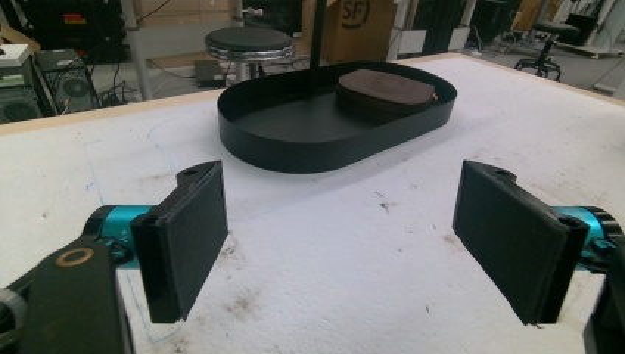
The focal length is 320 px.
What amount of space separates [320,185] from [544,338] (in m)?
0.166

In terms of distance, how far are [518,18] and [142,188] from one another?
14.305 ft

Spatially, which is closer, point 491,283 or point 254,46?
point 491,283

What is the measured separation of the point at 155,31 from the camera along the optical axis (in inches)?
60.02

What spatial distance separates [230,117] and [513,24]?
13.853 ft

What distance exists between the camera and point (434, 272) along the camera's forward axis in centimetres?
19.6

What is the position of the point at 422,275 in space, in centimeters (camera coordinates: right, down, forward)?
(6.6, 5.9, 19.3)

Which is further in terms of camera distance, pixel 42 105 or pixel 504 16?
pixel 504 16

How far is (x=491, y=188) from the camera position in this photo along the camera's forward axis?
3.30 inches

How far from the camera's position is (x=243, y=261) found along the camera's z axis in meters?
0.191

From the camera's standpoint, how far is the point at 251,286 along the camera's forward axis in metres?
0.178

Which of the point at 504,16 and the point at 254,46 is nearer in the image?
the point at 254,46

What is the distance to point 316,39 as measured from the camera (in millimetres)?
365

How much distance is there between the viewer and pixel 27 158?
0.844ft

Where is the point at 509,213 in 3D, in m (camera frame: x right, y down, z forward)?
(0.047, 0.009, 0.077)

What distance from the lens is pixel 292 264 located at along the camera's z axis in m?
0.192

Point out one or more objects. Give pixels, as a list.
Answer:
- tray (295, 140)

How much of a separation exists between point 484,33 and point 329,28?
1977 millimetres
